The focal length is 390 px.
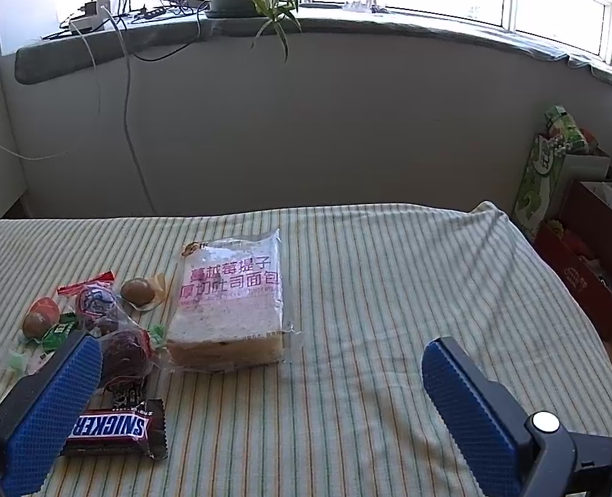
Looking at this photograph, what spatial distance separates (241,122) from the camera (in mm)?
687

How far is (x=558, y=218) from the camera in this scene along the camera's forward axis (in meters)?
0.765

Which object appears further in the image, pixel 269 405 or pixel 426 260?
pixel 426 260

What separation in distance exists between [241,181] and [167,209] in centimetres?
16.9

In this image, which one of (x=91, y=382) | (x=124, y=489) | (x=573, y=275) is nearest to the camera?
(x=91, y=382)

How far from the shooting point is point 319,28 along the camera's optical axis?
60.8 cm

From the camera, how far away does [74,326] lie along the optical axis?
0.893 feet

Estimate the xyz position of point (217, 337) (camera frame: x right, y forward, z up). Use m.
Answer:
(-0.058, 0.247, -0.059)

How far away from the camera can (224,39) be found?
1.955 feet

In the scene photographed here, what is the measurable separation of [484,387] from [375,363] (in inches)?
7.65

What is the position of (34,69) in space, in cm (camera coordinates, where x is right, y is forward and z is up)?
(-52.2, 56.2, 34.9)

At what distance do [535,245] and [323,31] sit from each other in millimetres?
667

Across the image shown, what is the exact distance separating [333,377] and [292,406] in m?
0.037

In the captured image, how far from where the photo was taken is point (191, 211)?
2.557 ft

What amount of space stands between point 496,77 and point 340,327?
2.238ft

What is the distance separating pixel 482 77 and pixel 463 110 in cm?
8.5

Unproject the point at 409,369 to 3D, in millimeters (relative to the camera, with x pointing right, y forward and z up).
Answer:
(76, 265, -87)

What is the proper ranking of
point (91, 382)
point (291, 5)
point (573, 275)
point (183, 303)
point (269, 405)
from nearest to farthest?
point (91, 382) → point (269, 405) → point (183, 303) → point (291, 5) → point (573, 275)

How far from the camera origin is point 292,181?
0.768 m

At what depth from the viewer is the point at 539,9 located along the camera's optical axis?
4.022 feet

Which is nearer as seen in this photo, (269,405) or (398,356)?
(269,405)

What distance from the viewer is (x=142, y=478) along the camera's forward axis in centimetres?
18.7

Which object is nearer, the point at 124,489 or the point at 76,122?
the point at 124,489
